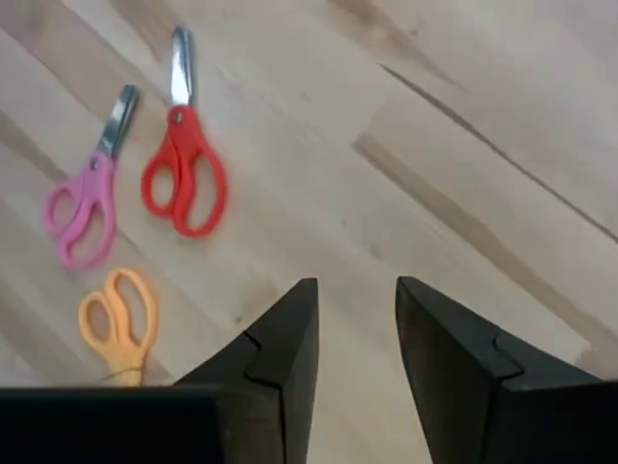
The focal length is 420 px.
If the gripper has to reach the orange scissors at (119, 349), which way should it move vertically in the image, up or down?
Answer: down
Which direction in the image, down or up, should the orange scissors at (119, 349) be moved toward the red scissors at (186, 147)?
Answer: up
The red scissors at (186, 147) is where the pink scissors at (88, 187) has to end up. Which way does it move, left or right?
Answer: right
Would moving right or moving left take the gripper toward the orange scissors at (119, 349)?
Answer: left
